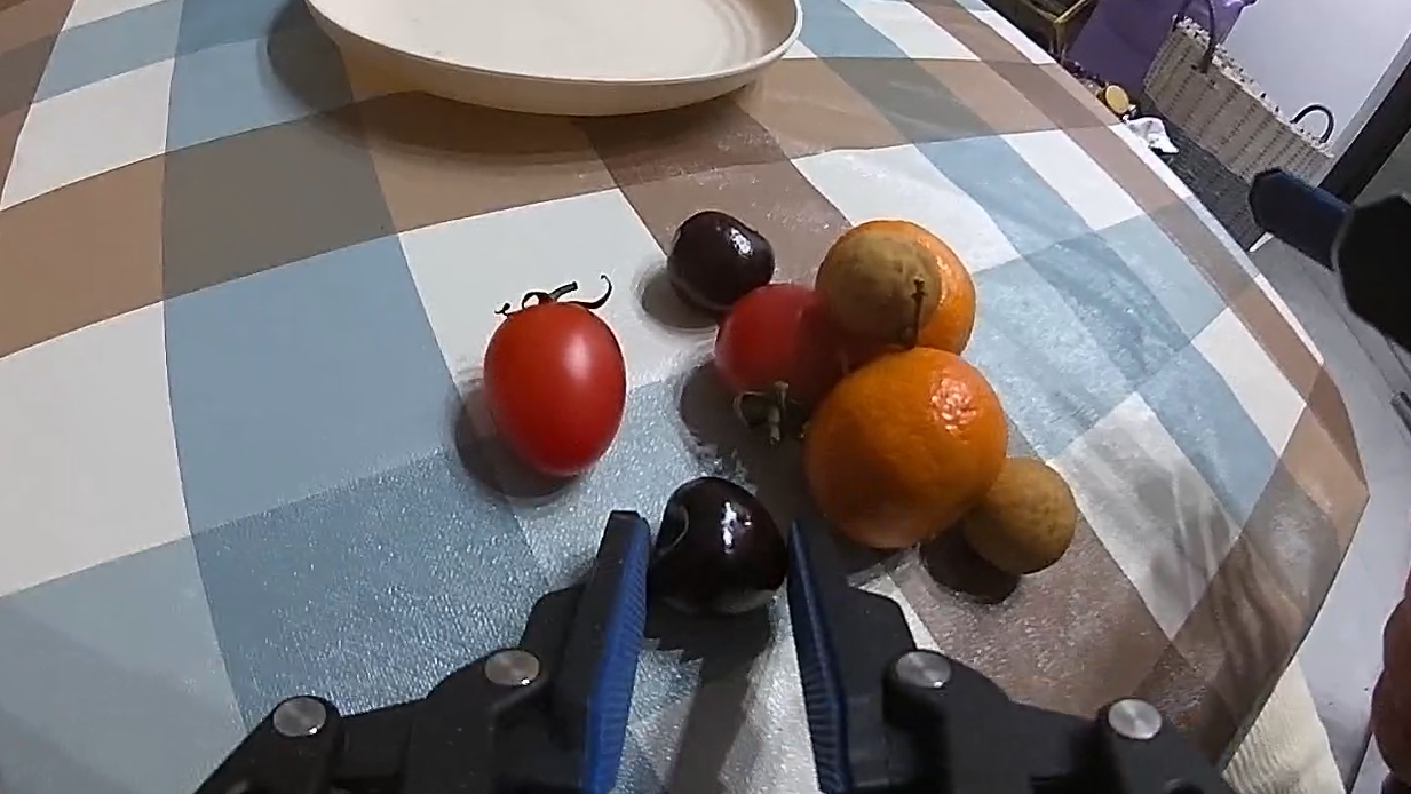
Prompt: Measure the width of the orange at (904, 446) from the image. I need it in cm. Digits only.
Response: 4.7

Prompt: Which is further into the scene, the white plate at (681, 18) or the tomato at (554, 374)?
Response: white plate

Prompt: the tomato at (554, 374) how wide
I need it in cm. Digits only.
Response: 3.1

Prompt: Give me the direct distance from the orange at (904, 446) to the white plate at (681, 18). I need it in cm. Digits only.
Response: 25.3

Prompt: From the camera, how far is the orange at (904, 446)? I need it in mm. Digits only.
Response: 145

